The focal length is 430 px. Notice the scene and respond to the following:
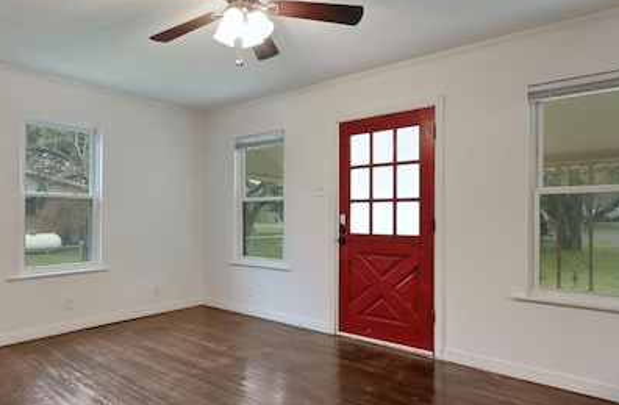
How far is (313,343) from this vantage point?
407 cm

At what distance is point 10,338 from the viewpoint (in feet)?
11.9

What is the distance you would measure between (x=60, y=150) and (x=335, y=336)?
11.1 ft

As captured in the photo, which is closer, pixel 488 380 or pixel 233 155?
pixel 488 380

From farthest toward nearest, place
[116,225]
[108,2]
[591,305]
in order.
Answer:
[116,225]
[591,305]
[108,2]

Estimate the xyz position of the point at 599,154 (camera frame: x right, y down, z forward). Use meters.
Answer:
(1.99, -0.33, 3.25)

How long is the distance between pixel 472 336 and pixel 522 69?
2.10m

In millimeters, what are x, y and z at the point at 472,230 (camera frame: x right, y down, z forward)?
(1293, 234, 3639)

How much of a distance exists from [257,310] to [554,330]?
2.94 m

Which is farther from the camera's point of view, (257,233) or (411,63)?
(257,233)

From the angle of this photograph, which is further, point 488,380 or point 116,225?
point 116,225

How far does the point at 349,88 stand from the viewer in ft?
14.2

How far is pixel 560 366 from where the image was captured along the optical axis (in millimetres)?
3241

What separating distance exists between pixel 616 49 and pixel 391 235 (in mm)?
2064

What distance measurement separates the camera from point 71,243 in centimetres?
424

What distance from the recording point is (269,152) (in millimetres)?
5084

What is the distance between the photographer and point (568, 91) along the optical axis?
10.8ft

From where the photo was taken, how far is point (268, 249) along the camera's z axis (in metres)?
5.08

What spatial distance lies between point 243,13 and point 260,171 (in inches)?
117

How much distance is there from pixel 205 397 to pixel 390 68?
3170mm

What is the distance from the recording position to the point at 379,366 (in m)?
3.51

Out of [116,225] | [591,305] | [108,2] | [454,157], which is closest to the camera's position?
[108,2]

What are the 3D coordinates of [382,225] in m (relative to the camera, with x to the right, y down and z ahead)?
(0.66, 0.23, 4.14)
